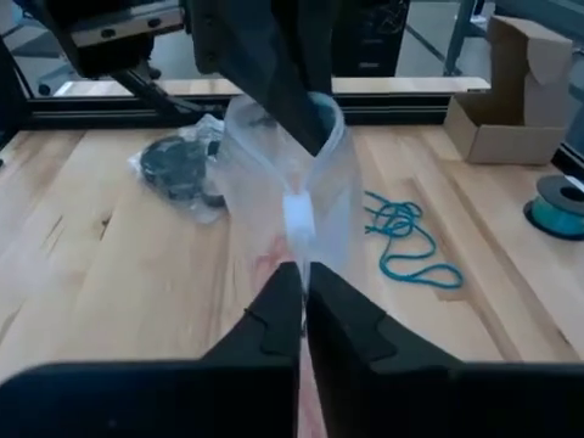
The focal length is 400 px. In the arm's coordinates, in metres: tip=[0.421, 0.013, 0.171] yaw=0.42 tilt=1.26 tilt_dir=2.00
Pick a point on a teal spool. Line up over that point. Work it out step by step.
Teal spool: at (566, 203)
Spot straight below the gripper: below the picture
Gap right in the picture ≈ 0.277 m
Gap up in the picture ≈ 0.237 m
Picture right, in the arm's axes = (cos(yaw), sin(yaw)) = (cos(0.42), sin(0.42)) = (0.913, 0.408)
Picture up, in the arm's axes = (-sin(yaw), cos(yaw)) = (-0.408, 0.913)
Move = gap right × picture right + gap up × picture up = 0.277 × (0.913, 0.408) + 0.237 × (-0.408, 0.913) = (0.156, 0.329) m
New position = tip + move = (0.421, 0.013) + (0.156, 0.329) = (0.577, 0.342) m
Length of the move = √(0.156² + 0.329²) = 0.364 m
Lined up before moving (within 0.02 m)? 0.364 ≥ 0.02, so no
